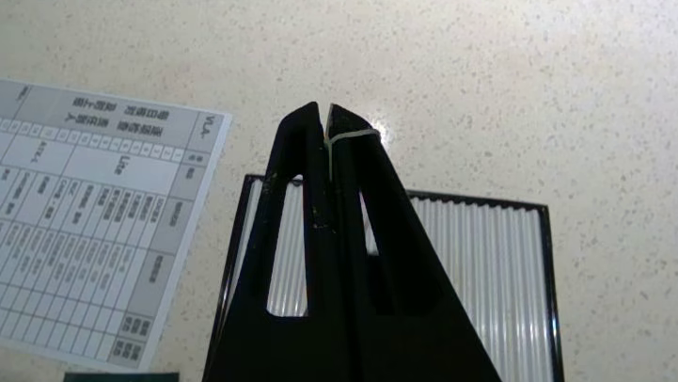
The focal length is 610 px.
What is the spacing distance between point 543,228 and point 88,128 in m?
0.360

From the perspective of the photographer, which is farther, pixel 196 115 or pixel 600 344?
pixel 196 115

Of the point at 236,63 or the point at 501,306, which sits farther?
the point at 236,63

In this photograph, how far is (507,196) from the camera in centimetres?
43.8

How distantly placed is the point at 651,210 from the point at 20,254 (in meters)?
0.439

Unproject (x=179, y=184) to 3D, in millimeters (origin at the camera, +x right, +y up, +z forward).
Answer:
(-121, 5, 453)

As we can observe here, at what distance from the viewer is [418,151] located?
454 millimetres

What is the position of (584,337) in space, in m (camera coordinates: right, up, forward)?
(0.148, -0.089, 0.397)

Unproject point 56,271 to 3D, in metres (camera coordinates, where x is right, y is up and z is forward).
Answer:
(-0.198, -0.057, 0.414)

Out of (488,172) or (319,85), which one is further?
(319,85)

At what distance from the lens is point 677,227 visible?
43.4 centimetres

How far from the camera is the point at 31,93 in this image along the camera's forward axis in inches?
19.40

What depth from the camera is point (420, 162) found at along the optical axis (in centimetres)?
44.9

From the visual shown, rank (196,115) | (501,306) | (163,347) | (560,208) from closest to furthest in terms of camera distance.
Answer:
(501,306) → (163,347) → (560,208) → (196,115)

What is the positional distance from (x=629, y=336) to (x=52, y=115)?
0.447 meters

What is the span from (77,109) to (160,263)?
0.538 feet

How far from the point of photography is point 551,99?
47.9 cm

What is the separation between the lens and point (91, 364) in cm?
38.3

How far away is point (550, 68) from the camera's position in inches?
19.41

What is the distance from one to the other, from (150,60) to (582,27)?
361 mm

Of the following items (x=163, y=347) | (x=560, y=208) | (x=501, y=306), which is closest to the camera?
(x=501, y=306)

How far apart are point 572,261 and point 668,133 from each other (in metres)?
0.132

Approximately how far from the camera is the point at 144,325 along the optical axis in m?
0.398
